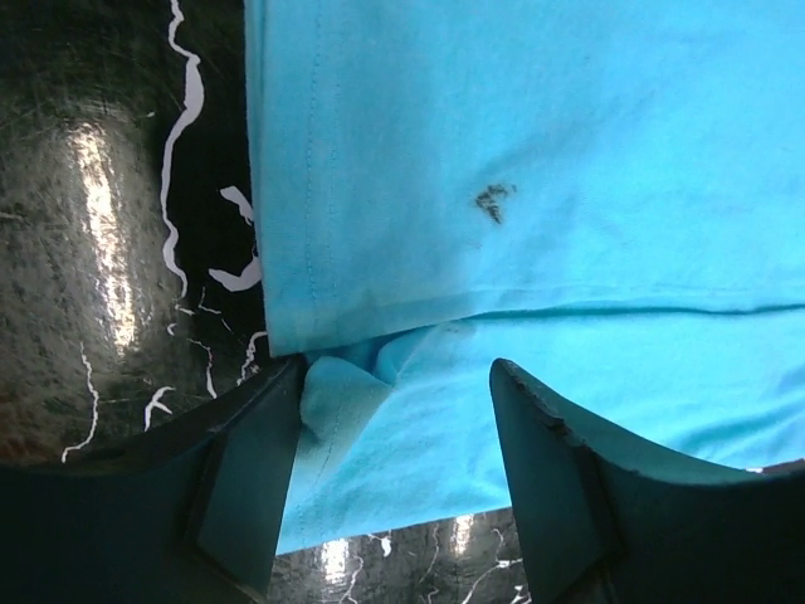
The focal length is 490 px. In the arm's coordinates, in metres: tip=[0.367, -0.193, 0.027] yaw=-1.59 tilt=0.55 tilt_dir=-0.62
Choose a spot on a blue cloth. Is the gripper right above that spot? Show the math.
Blue cloth: pixel (576, 173)
Where the gripper would land: (391, 359)
Error right in the picture ≈ 0.063 m
Error up in the picture ≈ 0.055 m
Picture right, in the arm's axes = (cos(yaw), sin(yaw)) = (cos(-1.59), sin(-1.59)) = (-0.019, -1.000)
Picture up, in the arm's axes = (-sin(yaw), cos(yaw)) = (1.000, -0.019)
Move = error right × picture right + error up × picture up = 0.063 × (-0.019, -1.000) + 0.055 × (1.000, -0.019) = (0.054, -0.064) m
New position = tip + move = (0.367, -0.193) + (0.054, -0.064) = (0.421, -0.257) m
Length of the move = √(0.054² + (-0.064)²) = 0.084 m
Lined up (within 0.02 m)? 0.084 ≥ 0.02, so no
